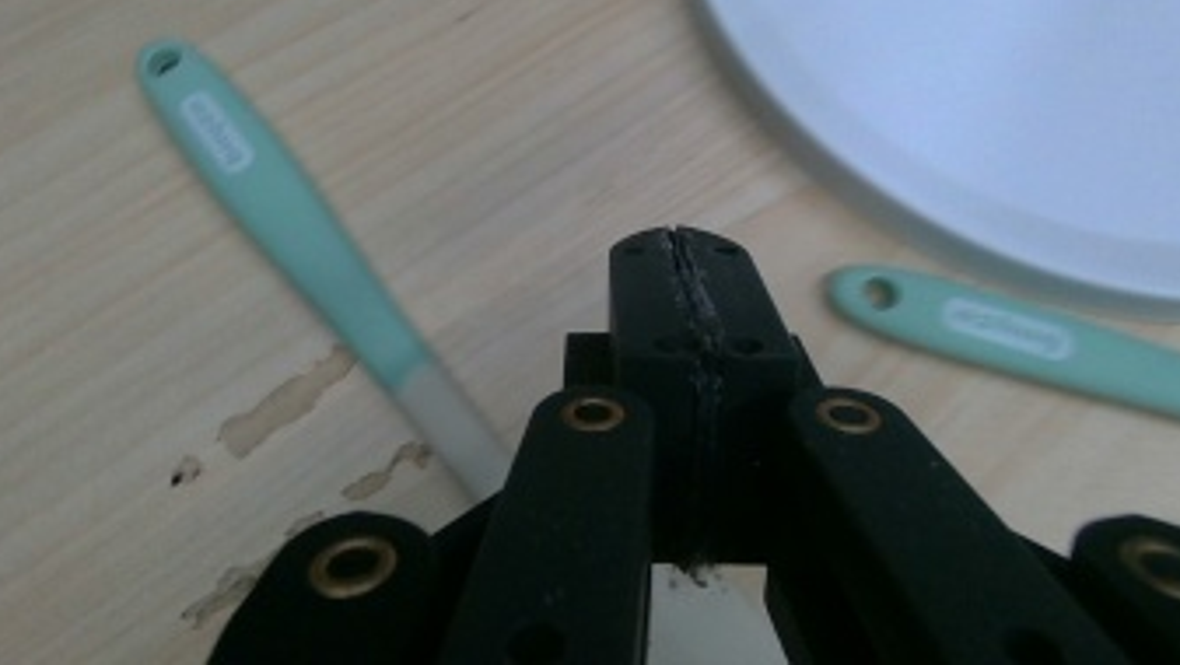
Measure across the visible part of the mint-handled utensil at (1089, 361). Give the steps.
True size ≈ 1.3 cm
Endpoints: (1081, 391), (1100, 327)
Size in pixels = √((1100 - 1081)² + (391 - 327)²) = 67 px
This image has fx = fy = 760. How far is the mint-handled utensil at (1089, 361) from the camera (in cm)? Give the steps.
Depth = focal length · true size / size in pixels = 760 · 1.3 / 67 = 14.7 cm
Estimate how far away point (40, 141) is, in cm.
17.6
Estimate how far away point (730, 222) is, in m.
0.165
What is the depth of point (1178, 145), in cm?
16.1
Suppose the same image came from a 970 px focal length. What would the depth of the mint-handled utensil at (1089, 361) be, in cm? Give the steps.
Depth = focal length · true size / size in pixels = 970 · 1.3 / 67 = 18.8 cm
